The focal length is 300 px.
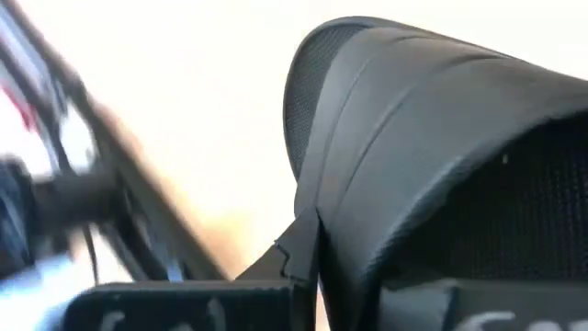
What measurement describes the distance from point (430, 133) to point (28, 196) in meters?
0.26

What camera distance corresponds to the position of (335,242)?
0.261 feet

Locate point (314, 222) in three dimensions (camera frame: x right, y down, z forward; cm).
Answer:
(0.6, 1.6, 9.0)

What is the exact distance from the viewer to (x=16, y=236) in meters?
0.20

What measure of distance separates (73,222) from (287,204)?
0.537 feet

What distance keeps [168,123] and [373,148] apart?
0.736ft

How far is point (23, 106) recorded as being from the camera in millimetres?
325

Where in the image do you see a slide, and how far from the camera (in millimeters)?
(441, 165), 56 millimeters

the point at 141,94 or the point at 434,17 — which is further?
the point at 141,94

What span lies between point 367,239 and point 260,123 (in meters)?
0.16

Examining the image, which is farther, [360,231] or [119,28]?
[119,28]

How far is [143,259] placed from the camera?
0.27 metres

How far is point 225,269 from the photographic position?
251 mm

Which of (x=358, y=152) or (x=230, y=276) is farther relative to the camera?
(x=230, y=276)

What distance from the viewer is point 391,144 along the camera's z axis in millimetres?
69

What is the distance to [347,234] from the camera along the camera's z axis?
0.07 metres

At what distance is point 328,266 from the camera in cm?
8.6

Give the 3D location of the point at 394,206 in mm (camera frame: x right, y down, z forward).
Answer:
(20, 8, 61)
